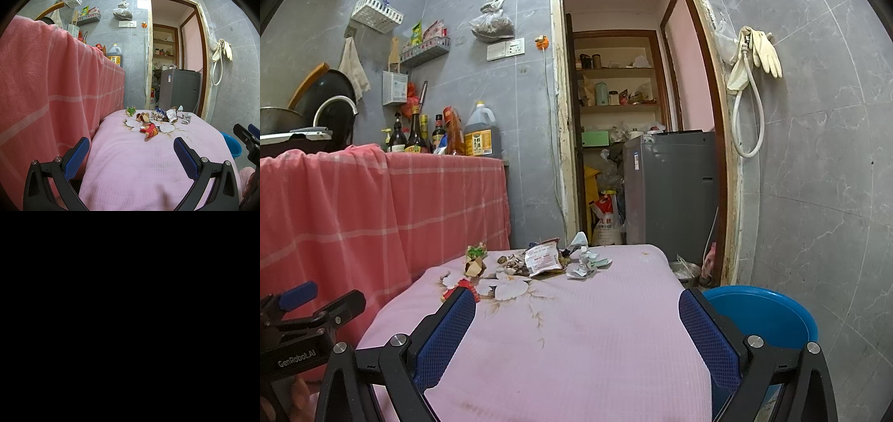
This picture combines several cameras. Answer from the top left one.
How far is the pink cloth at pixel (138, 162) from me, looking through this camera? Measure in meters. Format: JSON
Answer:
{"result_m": 0.183}
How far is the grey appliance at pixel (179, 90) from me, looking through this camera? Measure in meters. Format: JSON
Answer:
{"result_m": 1.234}
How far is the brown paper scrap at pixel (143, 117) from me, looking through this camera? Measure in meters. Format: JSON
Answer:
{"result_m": 0.336}
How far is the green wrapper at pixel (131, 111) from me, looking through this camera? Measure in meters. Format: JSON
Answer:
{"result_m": 0.430}
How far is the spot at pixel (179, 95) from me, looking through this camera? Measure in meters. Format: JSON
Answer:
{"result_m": 1.253}
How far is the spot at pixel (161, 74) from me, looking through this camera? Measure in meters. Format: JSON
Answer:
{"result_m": 1.563}
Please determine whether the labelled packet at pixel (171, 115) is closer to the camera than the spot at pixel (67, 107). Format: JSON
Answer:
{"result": false}
